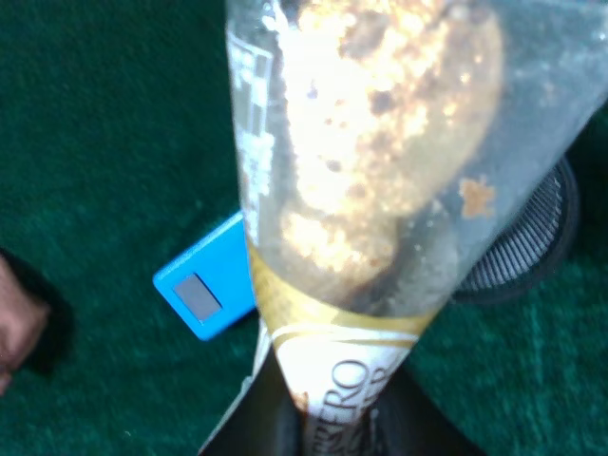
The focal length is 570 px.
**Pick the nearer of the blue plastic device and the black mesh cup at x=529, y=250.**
black mesh cup

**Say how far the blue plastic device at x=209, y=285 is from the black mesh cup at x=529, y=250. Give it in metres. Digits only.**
0.187

